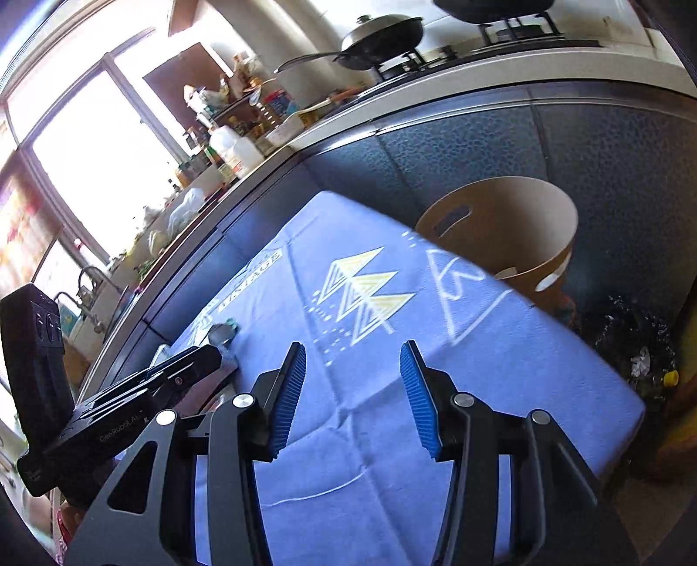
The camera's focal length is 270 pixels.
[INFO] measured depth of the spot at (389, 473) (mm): 145
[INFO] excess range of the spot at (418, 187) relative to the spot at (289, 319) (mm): 308
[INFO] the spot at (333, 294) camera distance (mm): 299
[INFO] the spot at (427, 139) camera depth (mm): 488
